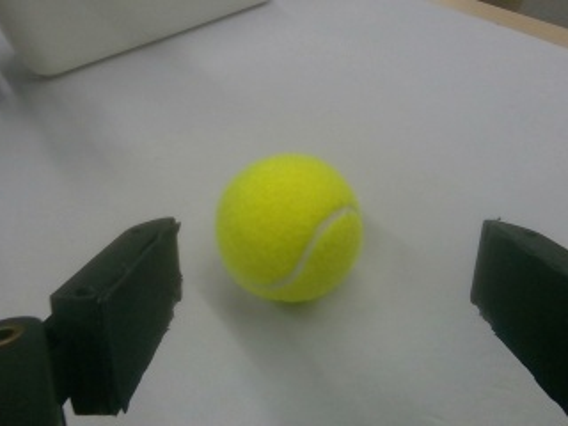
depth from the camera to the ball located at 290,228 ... 14.9 cm.
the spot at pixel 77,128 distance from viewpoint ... 28.9 cm.
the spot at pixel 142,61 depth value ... 35.5 cm.
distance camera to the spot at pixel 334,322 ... 18.5 cm.
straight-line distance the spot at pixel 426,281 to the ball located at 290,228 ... 9.2 cm.
